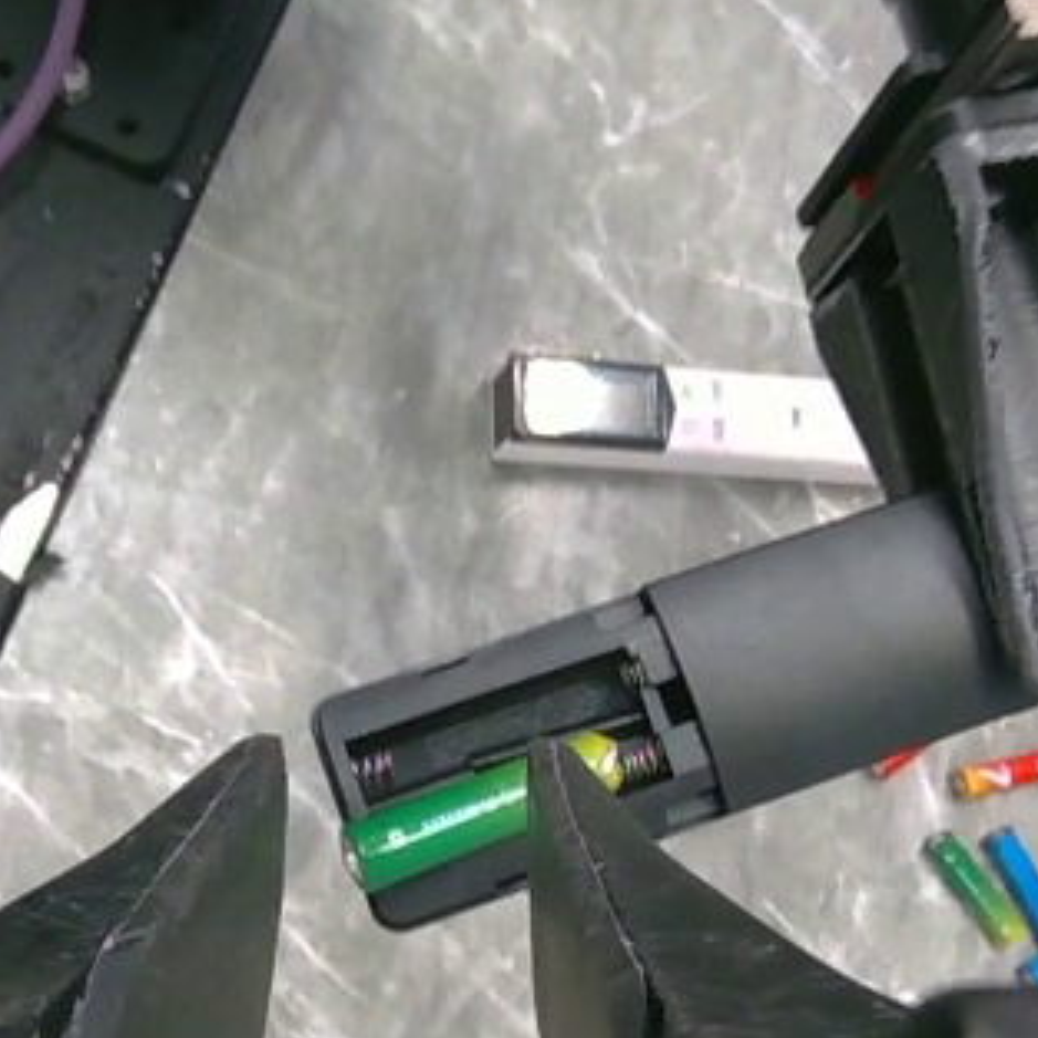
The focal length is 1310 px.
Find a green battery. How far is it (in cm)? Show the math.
Position in the image: (970, 880)
Edge pixels: (936, 837), (1019, 941)
Span in the image = √((1019 - 936)² + (941 - 837)²) = 133 px
Actual span ≈ 4.6 cm
Depth = focal length · actual span / span in the image = 1310 · 4.6 / 133 = 45.3 cm
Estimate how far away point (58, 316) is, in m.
0.40
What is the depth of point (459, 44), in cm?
44.6
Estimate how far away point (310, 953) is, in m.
0.38
